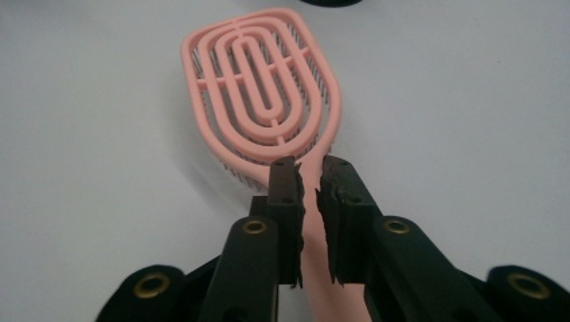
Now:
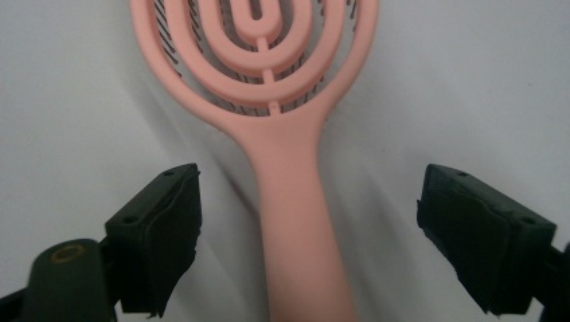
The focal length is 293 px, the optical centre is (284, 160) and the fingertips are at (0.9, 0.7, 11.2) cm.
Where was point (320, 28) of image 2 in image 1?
[308, 112]
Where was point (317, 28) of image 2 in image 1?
[306, 113]
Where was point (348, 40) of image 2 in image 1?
[326, 116]
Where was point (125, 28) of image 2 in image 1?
[176, 130]
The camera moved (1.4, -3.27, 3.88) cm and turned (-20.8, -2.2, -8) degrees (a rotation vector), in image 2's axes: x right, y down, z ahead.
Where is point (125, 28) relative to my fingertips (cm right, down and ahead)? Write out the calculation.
Match in image 1: (176, 130)
Lens distortion: small
Without the rotation = (176, 130) rotated by (20.8, 2.2, 8) degrees = (190, -2)
Disparity in x = 190 - 125 = 65 px
Pixels from centre = 190 - 284 = -94 px
Depth = (focal length * move right - pixels from centre * move ahead) / disparity = (293 * 1.4 - (-94) * 3.88) / 65 = (410.2 - (-364.72)) / 65 = 774.92 / 65 = 11.9 cm
Right of the camera = (x - centre x) * depth / focal length = (125 - 284) * 11.9 / 293 = -6.5 cm
Down from the camera = (y - centre y) * depth / focal length = (28 - 160) * 11.9 / 293 = -5.4 cm
Offset = (right, down, depth) - fingertips = (-6.5, -5.4, 11.9) - (0.9, 0.7, 11.2) = (-7.4, -6.1, 0.7) cm
Would the fingertips close on that exact spot? no
